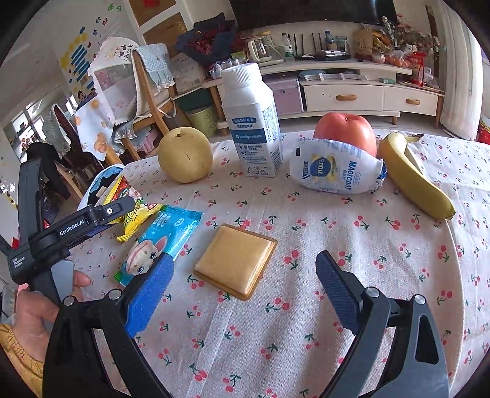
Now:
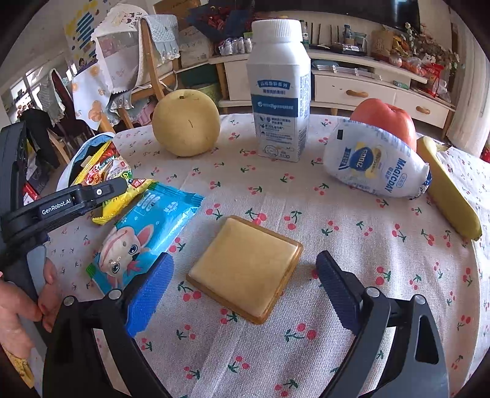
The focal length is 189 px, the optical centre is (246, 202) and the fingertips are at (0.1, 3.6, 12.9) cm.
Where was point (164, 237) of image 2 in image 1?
[175, 244]
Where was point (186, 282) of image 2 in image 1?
[193, 275]
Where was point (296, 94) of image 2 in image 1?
[261, 125]
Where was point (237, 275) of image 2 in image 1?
[228, 266]
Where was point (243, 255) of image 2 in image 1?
[232, 251]
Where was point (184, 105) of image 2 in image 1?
[181, 142]
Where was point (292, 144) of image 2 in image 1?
[268, 163]
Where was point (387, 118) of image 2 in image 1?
[339, 129]
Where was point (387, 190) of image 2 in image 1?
[347, 188]
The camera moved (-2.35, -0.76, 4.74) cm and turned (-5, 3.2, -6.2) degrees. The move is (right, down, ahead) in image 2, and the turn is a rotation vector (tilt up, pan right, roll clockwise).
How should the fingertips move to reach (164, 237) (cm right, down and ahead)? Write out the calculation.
Match in image 1: (175, 244)
Lens distortion: small
With the camera's turn undone = (175, 244) rotated by (5, -3.2, 6.2) degrees = (160, 219)
Parallax in y = 219 − 237 = -18 px
Pixels from centre = 219 − 202 = 17 px
Depth = (focal length × move down − pixels from centre × move ahead) / parallax = (189 × (-0.76) − 17 × 4.74) / (-18) = (-143.64 − 80.58) / (-18) = -224.22 / (-18) = 12.5 cm
Right of the camera ≈ -5.9 cm
Down from the camera ≈ 2.5 cm
From the fingertips = (right, down, depth) − fingertips = (-5.9, 2.5, 12.5) − (0.1, 3.6, 12.9) = (-6.0, -1.1, -0.4) cm
Between the fingers? no
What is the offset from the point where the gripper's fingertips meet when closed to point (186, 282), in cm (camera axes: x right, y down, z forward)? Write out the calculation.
Match in image 1: (193, 275)
Lens distortion: noticeable, but triangulation still works here
With the camera's turn undone = (193, 275) rotated by (5, -3.2, 6.2) degrees = (176, 251)
Parallax in y = 251 − 282 = -31 px
Pixels from centre = 251 − 202 = 49 px
Depth = (focal length × move down − pixels from centre × move ahead) / parallax = (189 × (-0.76) − 49 × 4.74) / (-31) = (-143.64 − 232.26) / (-31) = -375.9 / (-31) = 12.1 cm
Right of the camera ≈ -4.3 cm
Down from the camera ≈ 5.6 cm
From the fingertips = (right, down, depth) − fingertips = (-4.3, 5.6, 12.1) − (0.1, 3.6, 12.9) = (-4.4, 2.0, -0.8) cm
Between the fingers? maybe
